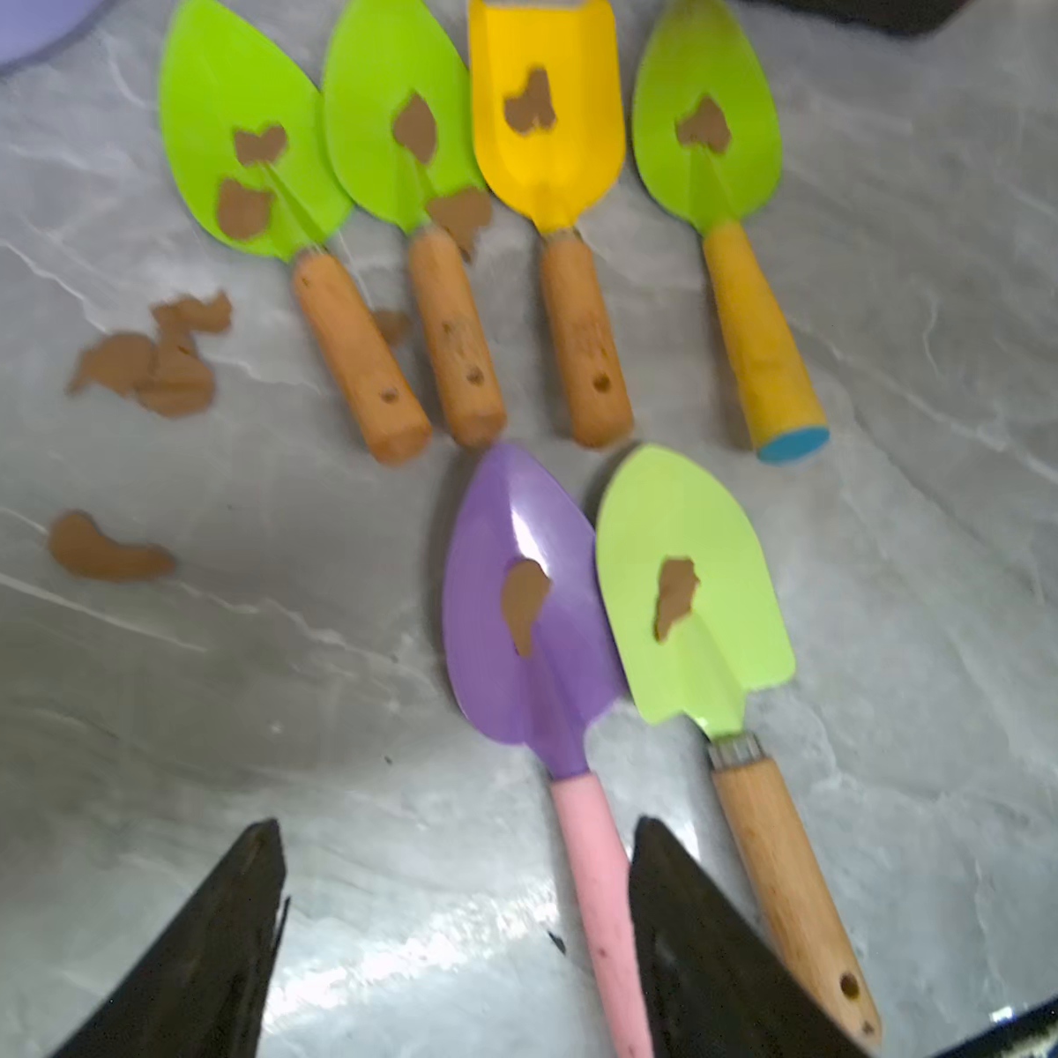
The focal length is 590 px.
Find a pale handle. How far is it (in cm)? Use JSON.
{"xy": [383, 406], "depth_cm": 19.8}
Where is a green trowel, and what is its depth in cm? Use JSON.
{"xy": [683, 570], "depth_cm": 23.3}
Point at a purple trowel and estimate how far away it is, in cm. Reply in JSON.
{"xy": [531, 651], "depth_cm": 22.0}
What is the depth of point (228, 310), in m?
0.23
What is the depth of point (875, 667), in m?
0.24
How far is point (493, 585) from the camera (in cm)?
21.8
